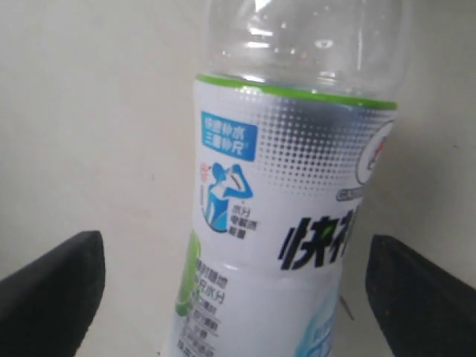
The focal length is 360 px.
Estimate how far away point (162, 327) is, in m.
0.203
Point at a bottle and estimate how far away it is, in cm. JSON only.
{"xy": [296, 87], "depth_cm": 10.1}
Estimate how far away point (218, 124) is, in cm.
10.9
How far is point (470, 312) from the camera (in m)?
0.075
